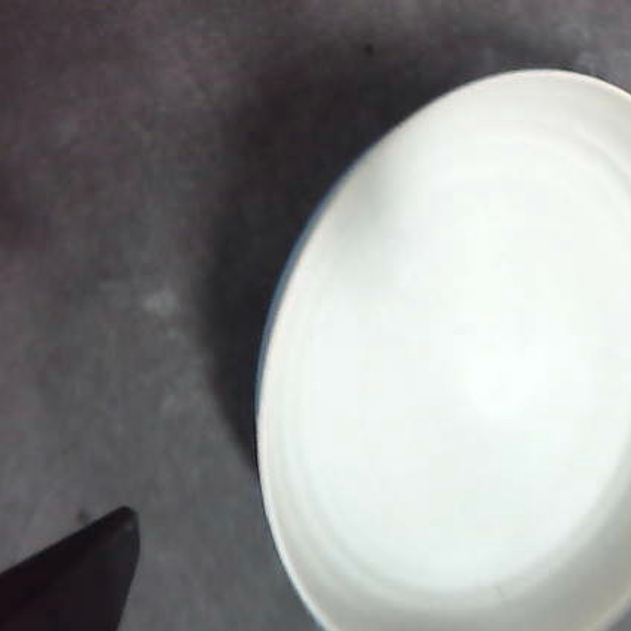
* **lateral move to align with the white plate at x=503, y=376 (m; count right as positive):** 0.039
* **fingertip advance needed to reach the white plate at x=503, y=376 (m):** 0.126
